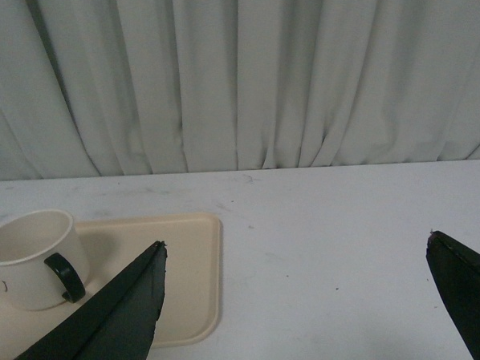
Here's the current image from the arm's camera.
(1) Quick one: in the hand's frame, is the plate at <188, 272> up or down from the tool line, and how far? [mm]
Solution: 260 mm down
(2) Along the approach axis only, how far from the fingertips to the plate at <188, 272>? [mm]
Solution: About 225 mm
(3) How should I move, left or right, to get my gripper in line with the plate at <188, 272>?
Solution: Left
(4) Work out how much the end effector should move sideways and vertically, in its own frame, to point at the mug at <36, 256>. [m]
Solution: 0.243 m left and 0.178 m down
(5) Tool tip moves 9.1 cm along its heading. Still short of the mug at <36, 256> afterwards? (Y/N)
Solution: Y
